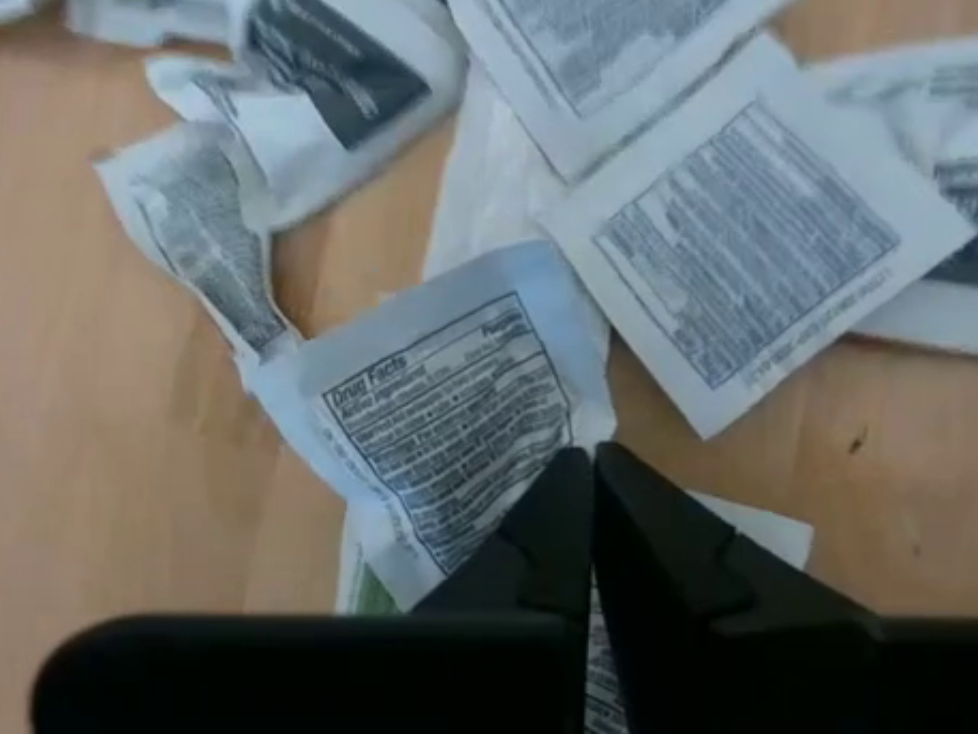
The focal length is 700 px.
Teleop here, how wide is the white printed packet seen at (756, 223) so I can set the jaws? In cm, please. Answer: Around 5.2 centimetres
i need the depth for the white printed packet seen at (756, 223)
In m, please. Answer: Around 0.114 metres
